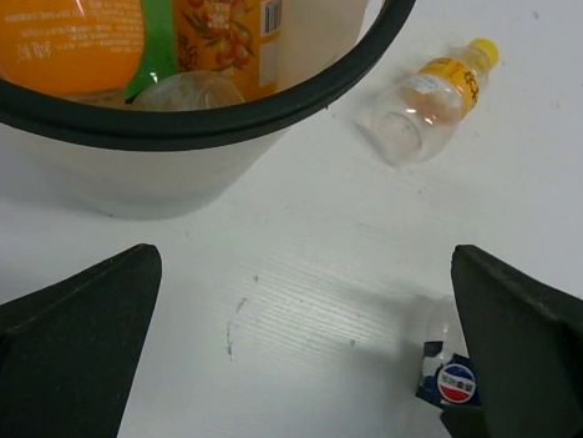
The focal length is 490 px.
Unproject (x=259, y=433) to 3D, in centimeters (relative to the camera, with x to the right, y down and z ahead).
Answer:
(-2.2, 15.3, 35.4)

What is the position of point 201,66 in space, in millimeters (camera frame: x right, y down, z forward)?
(-50, -85, 272)

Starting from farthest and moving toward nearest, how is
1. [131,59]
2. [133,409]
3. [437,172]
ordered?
[437,172], [133,409], [131,59]

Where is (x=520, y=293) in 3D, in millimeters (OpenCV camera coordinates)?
(47, 16, 98)

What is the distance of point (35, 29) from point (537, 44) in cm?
49.4

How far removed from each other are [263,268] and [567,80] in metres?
0.39

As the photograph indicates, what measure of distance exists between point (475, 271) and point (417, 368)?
293 mm

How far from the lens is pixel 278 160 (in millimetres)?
397

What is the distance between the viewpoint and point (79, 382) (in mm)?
107

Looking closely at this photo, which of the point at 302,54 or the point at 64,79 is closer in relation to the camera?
the point at 64,79

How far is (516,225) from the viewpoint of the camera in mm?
445

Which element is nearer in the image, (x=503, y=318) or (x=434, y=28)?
(x=503, y=318)

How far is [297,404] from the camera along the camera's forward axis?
0.36 metres

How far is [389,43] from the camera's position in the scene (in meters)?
0.16

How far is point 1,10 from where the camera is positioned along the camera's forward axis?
0.567 feet

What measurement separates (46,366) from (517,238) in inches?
17.01

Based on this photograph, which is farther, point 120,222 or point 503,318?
point 120,222

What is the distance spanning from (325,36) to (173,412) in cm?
26.5

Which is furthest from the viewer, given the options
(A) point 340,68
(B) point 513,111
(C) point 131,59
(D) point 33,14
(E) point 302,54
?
(B) point 513,111

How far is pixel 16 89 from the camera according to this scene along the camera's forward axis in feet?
0.39

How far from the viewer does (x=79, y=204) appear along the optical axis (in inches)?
13.89

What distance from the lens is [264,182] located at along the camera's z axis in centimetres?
39.0
